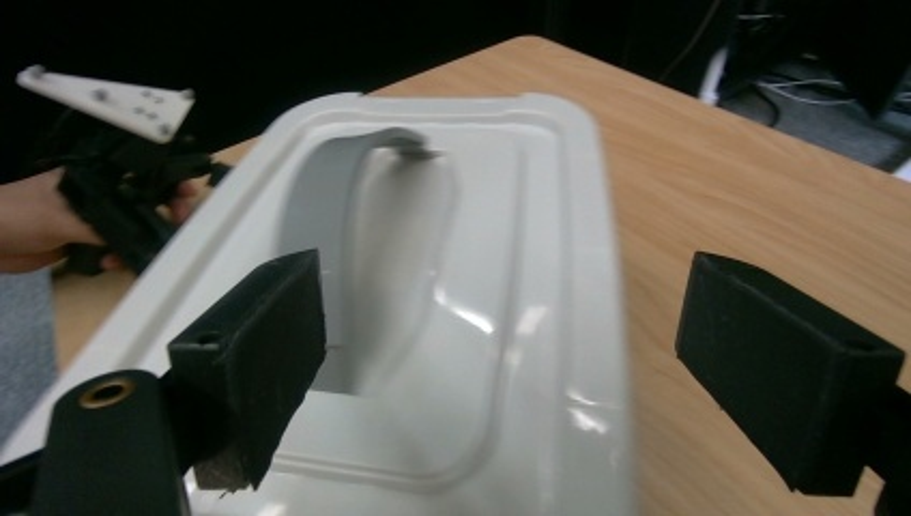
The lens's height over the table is 25.4 centimetres.
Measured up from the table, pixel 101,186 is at 9.4 centimetres.
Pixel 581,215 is 12.6 centimetres above the table.
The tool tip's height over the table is 16.8 centimetres.
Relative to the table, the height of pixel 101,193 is 9.3 centimetres.
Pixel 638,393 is 0.0 centimetres above the table.
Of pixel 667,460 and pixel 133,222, pixel 133,222 is higher.
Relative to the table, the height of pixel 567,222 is 12.4 centimetres.
